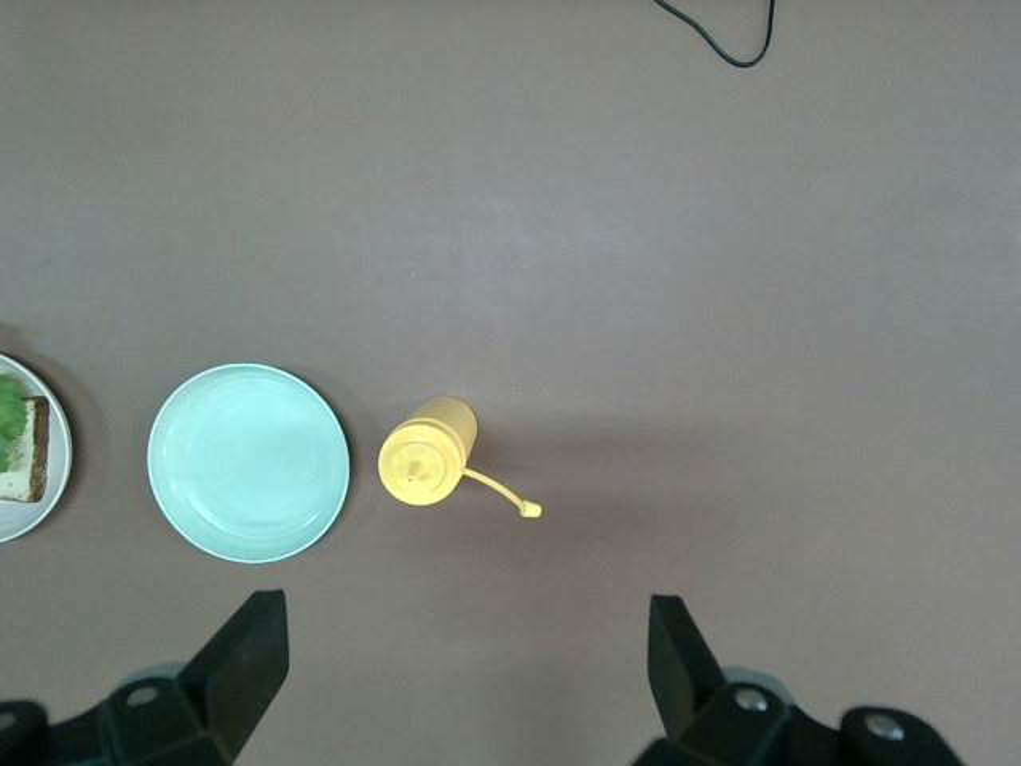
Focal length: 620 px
- the plate located at column 249, row 461_width (cm): 19.6
- the yellow squeeze bottle located at column 423, row 458 depth (from camera) (cm): 44.7
- the plate located at column 249, row 461 distance from the yellow squeeze bottle located at column 423, row 458 (cm): 26.3
- camera range to the plate located at column 249, row 461 (cm): 61.6
